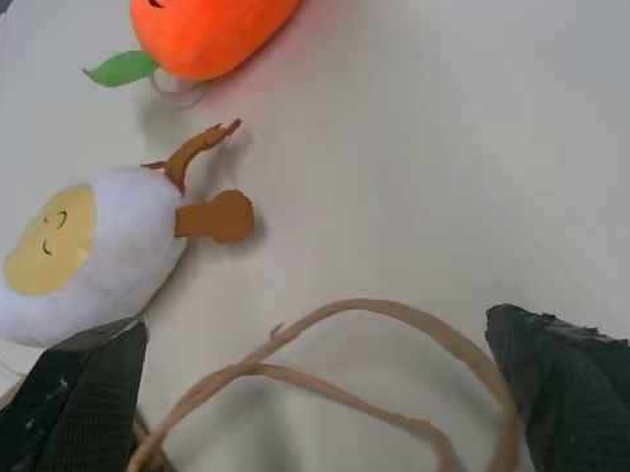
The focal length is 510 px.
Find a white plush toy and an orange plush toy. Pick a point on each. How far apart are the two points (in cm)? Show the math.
White plush toy: pixel (105, 243), depth ≈ 17.7 cm
Orange plush toy: pixel (200, 26), depth ≈ 19.5 cm
Offset across the image ≈ 9.0 cm
Depth offset = 19.5 - 17.7 = 1.8 cm
Straight-line distance = sqrt(offset across the image^2 + depth offset^2) = sqrt(9.0^2 + 1.8^2) = 9.2 cm
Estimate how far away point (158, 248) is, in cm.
18.6
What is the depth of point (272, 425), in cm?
15.4
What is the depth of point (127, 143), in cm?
26.6
